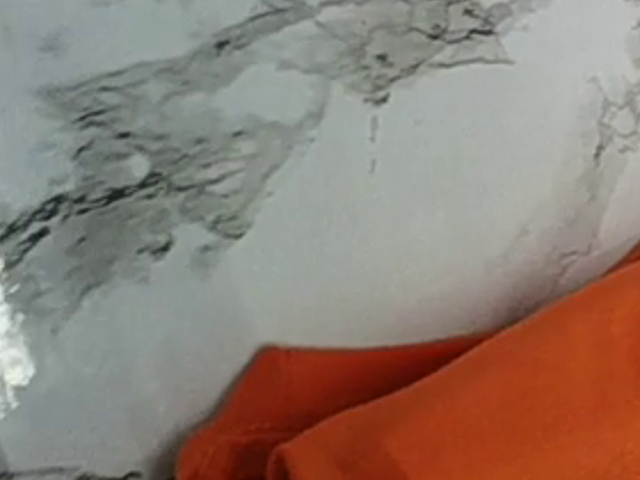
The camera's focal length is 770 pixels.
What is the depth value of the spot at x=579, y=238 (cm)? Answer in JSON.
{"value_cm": 20.4}

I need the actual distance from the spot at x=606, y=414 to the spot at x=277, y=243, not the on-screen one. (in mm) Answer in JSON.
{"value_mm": 79}

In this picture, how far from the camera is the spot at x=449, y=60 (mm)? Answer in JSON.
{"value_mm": 181}

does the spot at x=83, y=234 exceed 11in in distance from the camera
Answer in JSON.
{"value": false}

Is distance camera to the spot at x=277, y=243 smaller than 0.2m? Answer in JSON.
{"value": true}

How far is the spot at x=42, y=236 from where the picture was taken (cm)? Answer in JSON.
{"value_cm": 13.2}

